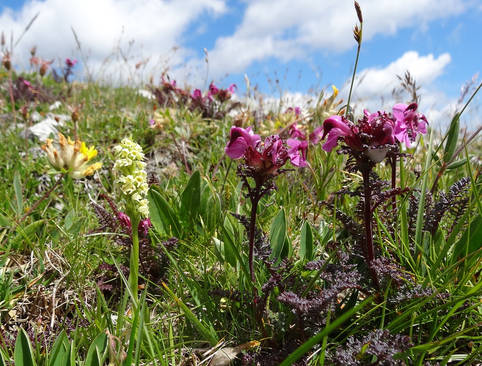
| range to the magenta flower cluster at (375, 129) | 8.8 inches |
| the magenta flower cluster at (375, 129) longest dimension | 2.0 inches |
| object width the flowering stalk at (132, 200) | 0.5 inches |
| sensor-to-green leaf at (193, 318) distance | 9.3 inches |
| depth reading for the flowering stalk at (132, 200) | 9.3 inches |
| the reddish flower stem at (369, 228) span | 2.4 inches |
